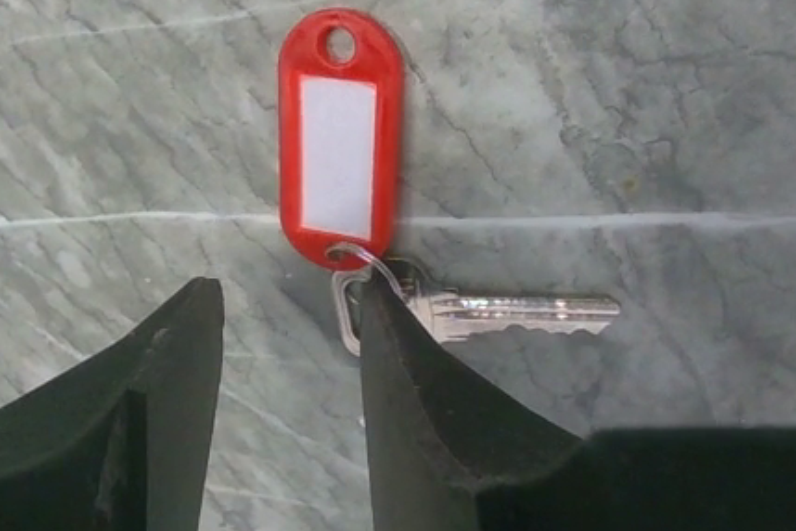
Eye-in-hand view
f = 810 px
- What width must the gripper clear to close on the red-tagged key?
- ~2 centimeters.
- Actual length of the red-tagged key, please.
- ~5 centimeters.
